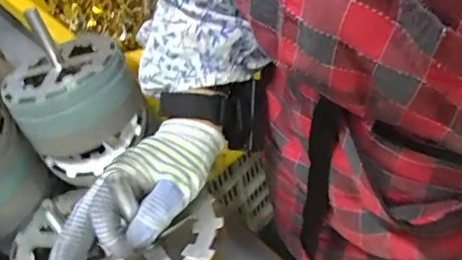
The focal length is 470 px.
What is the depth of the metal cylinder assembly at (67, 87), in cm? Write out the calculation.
Edges: (24, 12), (125, 150)
Physical span: about 18.7 cm
Span in the image = sqrt((125 - 24)^2 + (150 - 12)^2) = 171 px
Distance = focal length * physical span / span in the image = 470 * 18.7 / 171 = 51.4 cm
